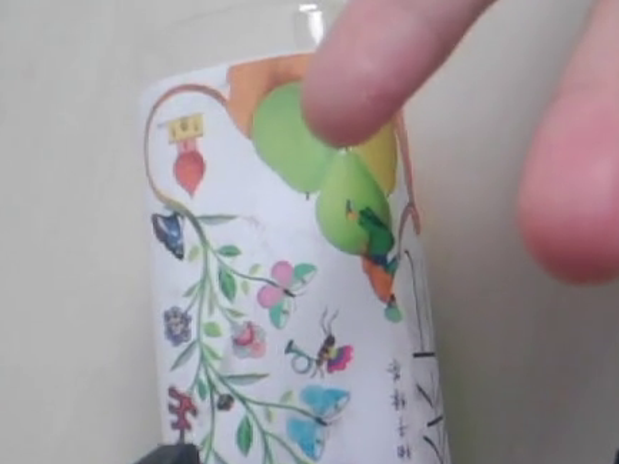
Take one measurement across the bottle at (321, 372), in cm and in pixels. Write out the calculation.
Physical span ≈ 6.3 cm
Endpoints: (159, 394), (436, 357)
Apparent span = √((436 − 159)² + (394 − 357)²) = 279 px
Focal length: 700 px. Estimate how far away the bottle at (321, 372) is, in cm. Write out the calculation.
Distance from the camera = focal length × physical span / apparent span = 700 × 6.3 / 279 = 15.8 cm
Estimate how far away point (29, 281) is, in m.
0.234
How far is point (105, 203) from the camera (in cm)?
22.9
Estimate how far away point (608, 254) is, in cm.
8.1
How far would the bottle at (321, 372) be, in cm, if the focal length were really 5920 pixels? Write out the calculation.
Distance from the camera = focal length × physical span / apparent span = 5920 × 6.3 / 279 = 133.7 cm
